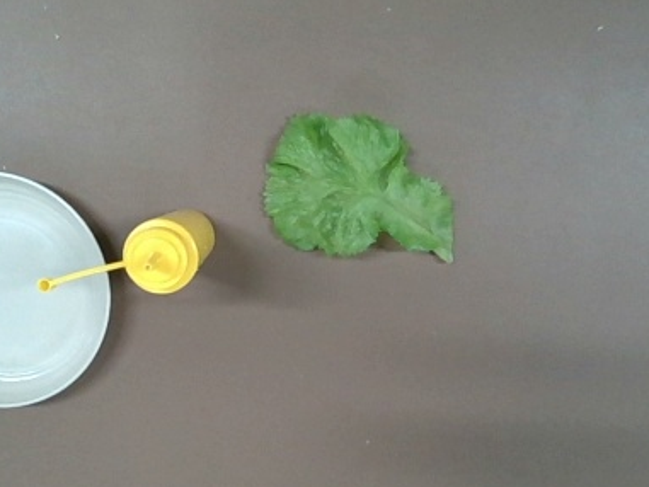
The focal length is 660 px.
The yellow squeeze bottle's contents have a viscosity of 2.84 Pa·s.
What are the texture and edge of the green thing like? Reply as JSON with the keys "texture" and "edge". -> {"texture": "wrinkled", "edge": "frilly"}
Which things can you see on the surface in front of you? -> I can see a green lettuce leaf, a yellow squeeze bottle and part of a white plate.
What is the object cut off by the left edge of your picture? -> A white plate
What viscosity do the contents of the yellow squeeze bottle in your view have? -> The contents of the yellow squeeze bottle have a viscosity of 2.84 Pa·s.
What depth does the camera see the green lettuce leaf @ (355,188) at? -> That's 53.8cm.
